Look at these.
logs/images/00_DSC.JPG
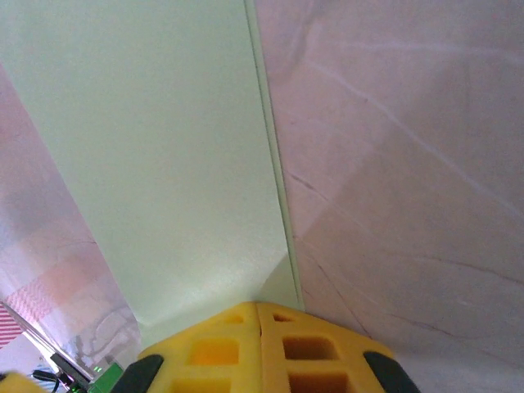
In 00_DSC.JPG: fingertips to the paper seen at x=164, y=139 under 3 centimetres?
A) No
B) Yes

A)

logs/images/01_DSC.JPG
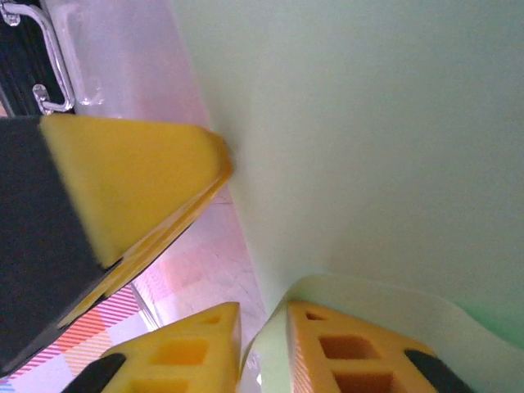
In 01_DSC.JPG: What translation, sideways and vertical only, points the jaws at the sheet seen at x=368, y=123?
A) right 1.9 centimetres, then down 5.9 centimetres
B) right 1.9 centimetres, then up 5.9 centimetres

B)

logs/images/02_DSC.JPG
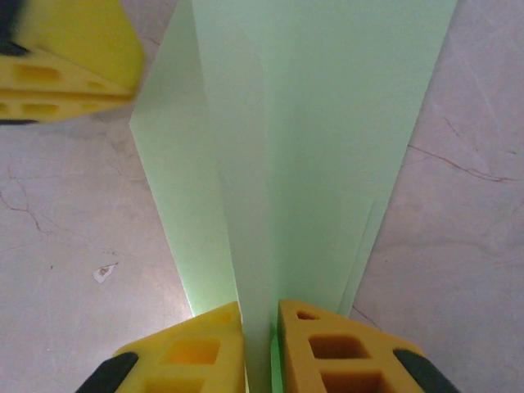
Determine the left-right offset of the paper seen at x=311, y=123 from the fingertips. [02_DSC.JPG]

Right 1.5 centimetres.

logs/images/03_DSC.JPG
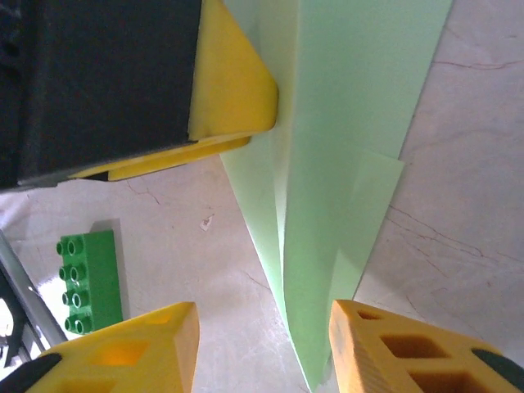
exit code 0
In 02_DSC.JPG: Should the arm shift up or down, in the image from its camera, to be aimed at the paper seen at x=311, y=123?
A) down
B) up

B)

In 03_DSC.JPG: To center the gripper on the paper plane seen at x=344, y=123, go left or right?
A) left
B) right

B)

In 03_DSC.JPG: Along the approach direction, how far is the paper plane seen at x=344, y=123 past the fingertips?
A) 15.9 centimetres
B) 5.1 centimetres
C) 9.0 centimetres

B)

